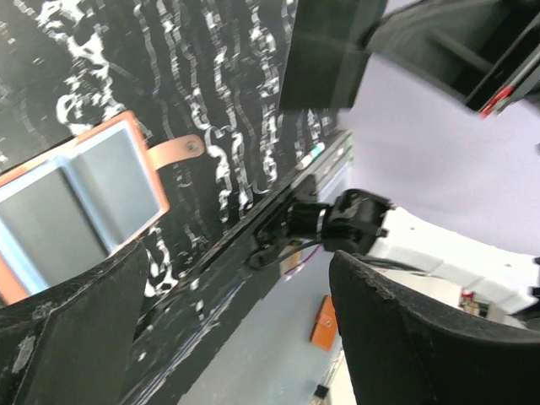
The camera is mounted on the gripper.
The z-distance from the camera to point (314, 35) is two hundred millimetres.
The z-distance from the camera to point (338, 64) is two hundred fourteen millimetres.
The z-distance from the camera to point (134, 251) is one hundred twenty-eight millimetres.
